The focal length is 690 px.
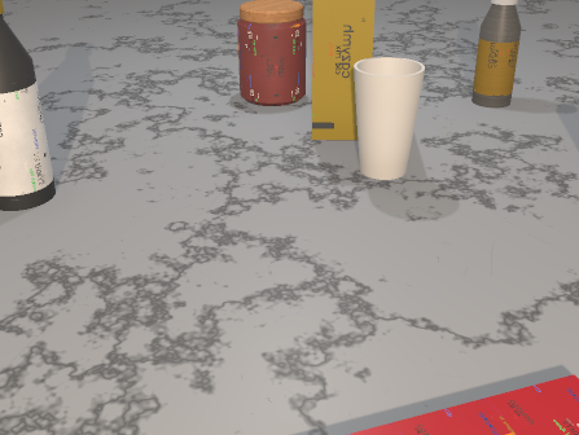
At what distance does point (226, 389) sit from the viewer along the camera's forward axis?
0.41 meters

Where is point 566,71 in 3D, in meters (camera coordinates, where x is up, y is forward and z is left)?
(0.206, 0.969, -0.392)

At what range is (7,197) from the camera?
1.975 ft

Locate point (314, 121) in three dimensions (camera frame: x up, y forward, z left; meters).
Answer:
(0.105, 0.740, -0.027)

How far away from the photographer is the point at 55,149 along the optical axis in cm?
73.3

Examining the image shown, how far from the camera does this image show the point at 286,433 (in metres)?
0.38

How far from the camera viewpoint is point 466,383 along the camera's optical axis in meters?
0.41

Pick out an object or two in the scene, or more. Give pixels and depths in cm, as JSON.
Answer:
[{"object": "box", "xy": [341, 25], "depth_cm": 68.9}, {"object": "bottle", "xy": [4, 109], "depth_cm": 56.5}]

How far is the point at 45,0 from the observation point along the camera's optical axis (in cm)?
147.1

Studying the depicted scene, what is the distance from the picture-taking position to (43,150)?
607 mm

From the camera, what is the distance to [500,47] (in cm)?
80.3
